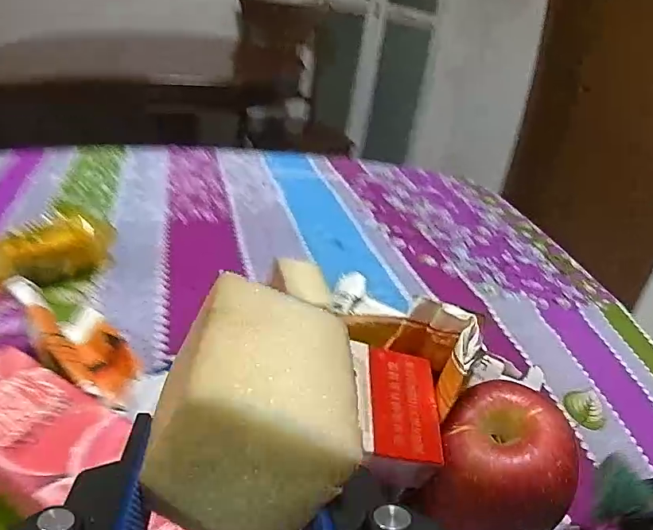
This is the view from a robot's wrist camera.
Q: What's the camera's distance to the point at (498, 440)?
A: 19.0 cm
B: 8.6 cm
A: A
Q: what is distance between the point at (421, 98) and the point at (472, 136)
A: 34.6 cm
B: 4.7 cm
C: 9.2 cm
D: 17.9 cm
A: A
Q: Estimate the real-world distance between the point at (101, 253) and the point at (303, 395).
A: 259.4 cm
B: 59.6 cm
C: 124.3 cm
D: 28.6 cm
A: D
